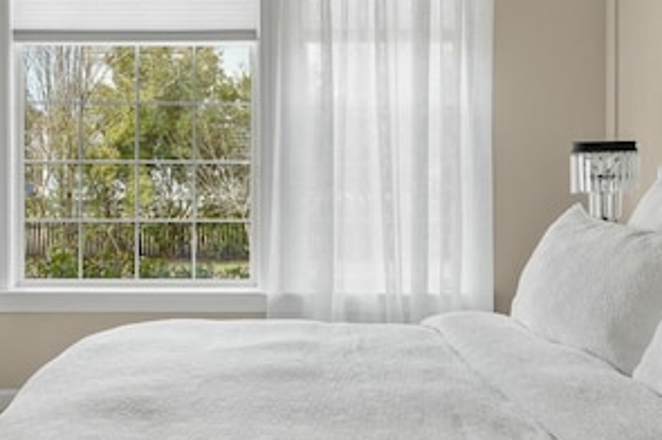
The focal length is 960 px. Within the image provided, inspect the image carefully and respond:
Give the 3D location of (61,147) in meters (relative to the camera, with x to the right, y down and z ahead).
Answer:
(-1.27, -0.34, 4.42)

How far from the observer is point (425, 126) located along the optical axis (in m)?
4.27

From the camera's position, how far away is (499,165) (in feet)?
14.7

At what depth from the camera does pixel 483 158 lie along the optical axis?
14.3 ft

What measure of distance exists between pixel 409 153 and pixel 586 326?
2119 millimetres

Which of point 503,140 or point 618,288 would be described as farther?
point 503,140

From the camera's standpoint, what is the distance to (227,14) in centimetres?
434

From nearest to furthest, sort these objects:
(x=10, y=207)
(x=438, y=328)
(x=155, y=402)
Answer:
(x=155, y=402) → (x=438, y=328) → (x=10, y=207)

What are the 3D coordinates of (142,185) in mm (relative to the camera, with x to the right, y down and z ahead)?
(-896, -165, 4484)

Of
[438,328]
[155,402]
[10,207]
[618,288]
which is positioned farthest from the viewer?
[10,207]

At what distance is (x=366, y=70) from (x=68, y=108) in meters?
1.41

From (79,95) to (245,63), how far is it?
0.80 m

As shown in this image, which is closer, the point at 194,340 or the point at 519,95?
the point at 194,340

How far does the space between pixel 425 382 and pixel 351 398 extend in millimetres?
215

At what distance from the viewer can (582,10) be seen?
4.49 m

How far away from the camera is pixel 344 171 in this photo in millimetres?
4276

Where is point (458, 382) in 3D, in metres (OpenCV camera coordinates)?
(0.27, 0.34, 2.09)

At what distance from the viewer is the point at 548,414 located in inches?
70.2

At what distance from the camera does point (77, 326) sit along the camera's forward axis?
4.34 m

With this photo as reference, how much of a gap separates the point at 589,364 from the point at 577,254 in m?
0.42

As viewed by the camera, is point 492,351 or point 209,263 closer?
point 492,351

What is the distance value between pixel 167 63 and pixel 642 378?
302 cm

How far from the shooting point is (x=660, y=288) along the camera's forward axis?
2145 millimetres
